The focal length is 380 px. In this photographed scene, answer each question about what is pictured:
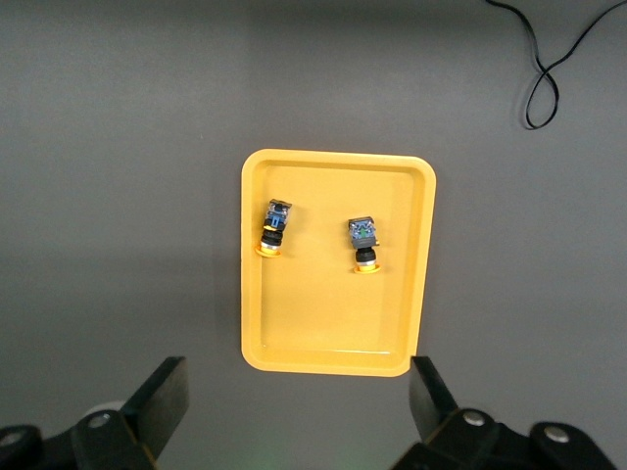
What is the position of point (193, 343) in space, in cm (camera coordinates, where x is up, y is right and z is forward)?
(-17.2, -19.7, 60.7)

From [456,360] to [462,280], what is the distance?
13.5cm

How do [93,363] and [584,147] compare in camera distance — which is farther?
[93,363]

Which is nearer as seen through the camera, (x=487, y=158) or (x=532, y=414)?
(x=487, y=158)

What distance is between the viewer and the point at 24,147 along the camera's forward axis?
0.55m

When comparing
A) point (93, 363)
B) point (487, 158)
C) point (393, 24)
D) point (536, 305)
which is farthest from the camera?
point (93, 363)

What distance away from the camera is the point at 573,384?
607 millimetres

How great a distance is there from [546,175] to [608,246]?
148mm

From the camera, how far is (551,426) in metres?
0.10

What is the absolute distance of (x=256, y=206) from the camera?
0.54 m

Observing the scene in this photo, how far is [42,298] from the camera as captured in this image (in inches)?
23.44

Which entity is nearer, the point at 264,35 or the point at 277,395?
the point at 264,35

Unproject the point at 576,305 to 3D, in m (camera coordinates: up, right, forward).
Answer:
(-0.107, 0.400, 0.577)

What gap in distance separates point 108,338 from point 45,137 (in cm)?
32.0

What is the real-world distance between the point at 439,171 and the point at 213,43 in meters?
0.36

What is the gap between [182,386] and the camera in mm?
148

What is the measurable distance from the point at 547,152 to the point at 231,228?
464mm

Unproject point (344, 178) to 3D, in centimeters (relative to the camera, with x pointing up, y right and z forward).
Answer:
(8.2, 4.0, 54.2)

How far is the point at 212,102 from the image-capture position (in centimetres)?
52.4

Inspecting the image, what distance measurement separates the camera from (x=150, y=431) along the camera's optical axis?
12.1 centimetres

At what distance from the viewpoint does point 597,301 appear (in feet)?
1.89

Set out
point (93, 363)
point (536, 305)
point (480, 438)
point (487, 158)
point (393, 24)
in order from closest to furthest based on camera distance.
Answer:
point (480, 438) < point (393, 24) < point (487, 158) < point (536, 305) < point (93, 363)

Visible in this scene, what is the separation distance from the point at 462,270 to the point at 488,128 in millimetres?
207
